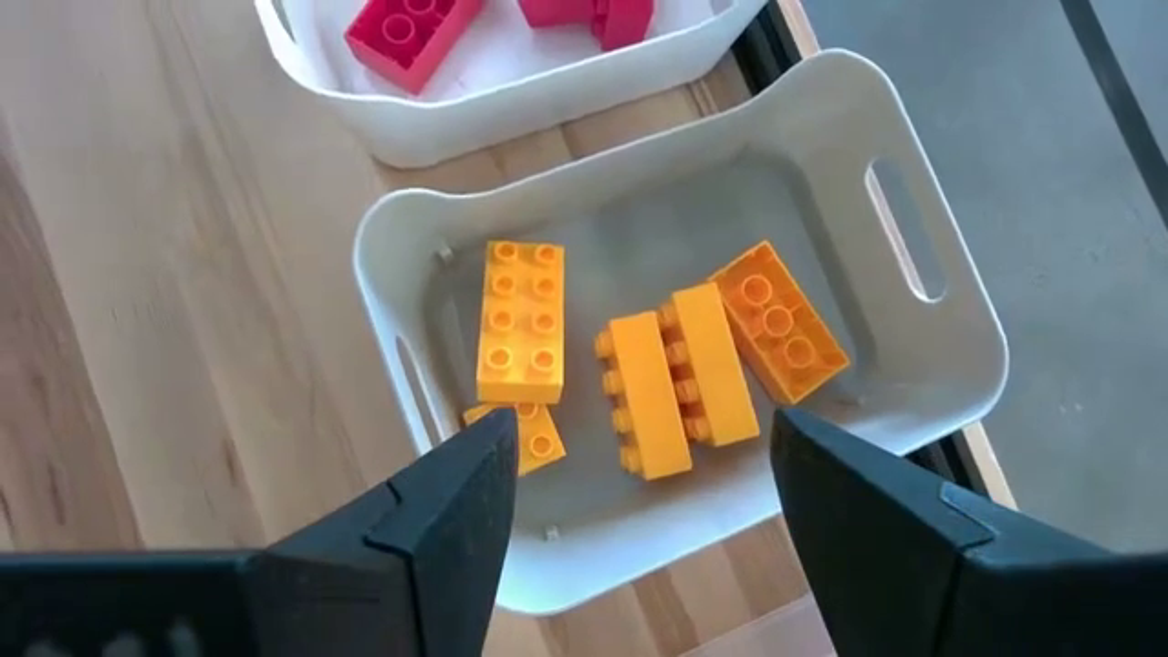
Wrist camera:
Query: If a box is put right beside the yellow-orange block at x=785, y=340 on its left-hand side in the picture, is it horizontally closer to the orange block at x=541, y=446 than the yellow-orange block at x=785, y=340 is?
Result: yes
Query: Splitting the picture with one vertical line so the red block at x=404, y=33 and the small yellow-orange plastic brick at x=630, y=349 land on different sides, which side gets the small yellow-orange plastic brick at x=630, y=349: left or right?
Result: right
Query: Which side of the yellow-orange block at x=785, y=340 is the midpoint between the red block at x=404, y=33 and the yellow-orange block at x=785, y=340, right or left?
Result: left
